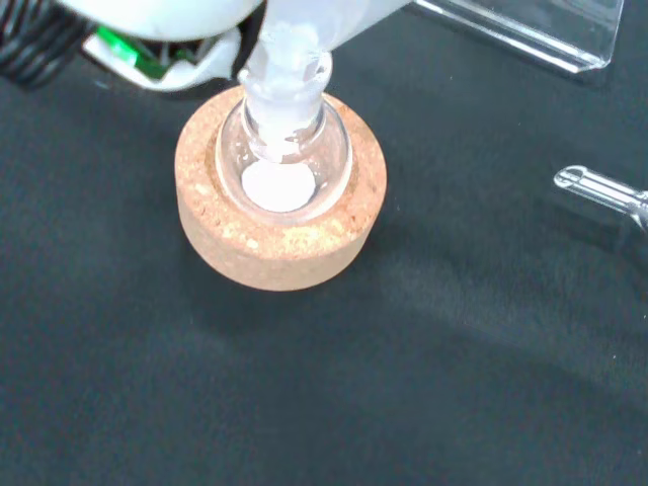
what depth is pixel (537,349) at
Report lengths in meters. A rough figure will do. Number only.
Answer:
0.25
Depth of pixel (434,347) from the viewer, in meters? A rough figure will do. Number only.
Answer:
0.24
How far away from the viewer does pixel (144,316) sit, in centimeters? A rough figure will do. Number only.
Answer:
22
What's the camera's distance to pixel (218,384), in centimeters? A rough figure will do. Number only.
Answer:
22
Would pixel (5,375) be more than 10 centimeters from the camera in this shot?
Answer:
Yes.
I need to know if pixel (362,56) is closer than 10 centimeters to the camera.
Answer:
No.
